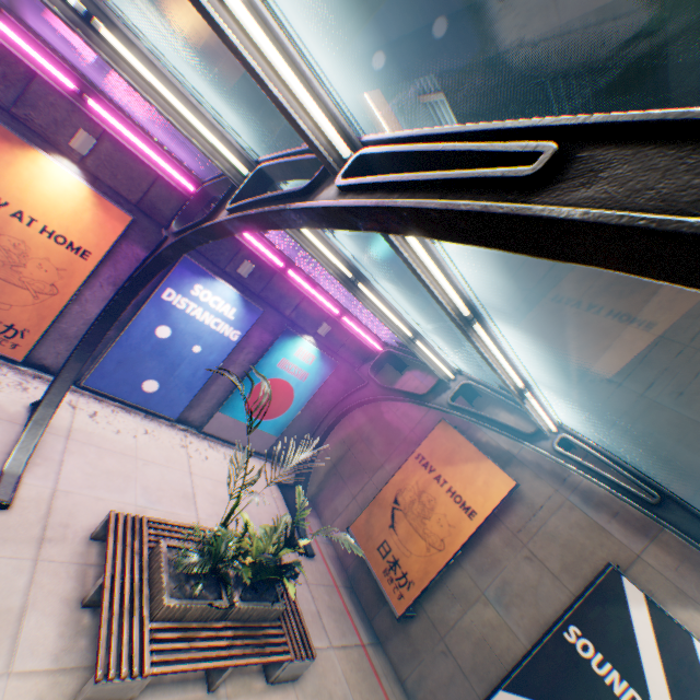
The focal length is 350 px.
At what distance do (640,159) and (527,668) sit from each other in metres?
8.85

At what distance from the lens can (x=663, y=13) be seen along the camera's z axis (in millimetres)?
7555

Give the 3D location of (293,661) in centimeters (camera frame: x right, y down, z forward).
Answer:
(-102, 562, 632)

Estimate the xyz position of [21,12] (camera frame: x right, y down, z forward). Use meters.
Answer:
(-5.81, -5.96, 6.18)

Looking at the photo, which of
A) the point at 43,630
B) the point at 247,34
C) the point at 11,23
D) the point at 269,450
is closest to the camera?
the point at 247,34

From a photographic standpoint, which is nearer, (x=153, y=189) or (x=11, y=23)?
(x=11, y=23)

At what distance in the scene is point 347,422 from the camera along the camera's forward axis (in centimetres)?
1377

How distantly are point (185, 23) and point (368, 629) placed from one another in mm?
33365

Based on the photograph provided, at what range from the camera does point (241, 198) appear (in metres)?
5.12

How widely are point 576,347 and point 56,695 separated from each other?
12.1 m

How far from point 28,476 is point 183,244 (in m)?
5.08

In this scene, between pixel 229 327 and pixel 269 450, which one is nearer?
pixel 229 327

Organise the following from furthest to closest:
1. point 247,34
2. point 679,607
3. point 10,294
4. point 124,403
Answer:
point 124,403 → point 10,294 → point 679,607 → point 247,34

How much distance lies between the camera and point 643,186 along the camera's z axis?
4.19 feet

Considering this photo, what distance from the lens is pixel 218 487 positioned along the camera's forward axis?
988cm

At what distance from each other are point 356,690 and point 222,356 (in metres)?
8.66

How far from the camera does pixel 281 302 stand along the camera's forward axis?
35.4 ft

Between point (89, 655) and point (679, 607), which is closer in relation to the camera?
point (89, 655)

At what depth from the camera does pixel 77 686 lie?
14.8 ft

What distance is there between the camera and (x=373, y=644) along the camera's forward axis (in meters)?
8.93

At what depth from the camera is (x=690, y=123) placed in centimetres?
121

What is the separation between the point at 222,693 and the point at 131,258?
8.89m

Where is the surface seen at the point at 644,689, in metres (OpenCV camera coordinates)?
(4.76, 5.48, 5.65)
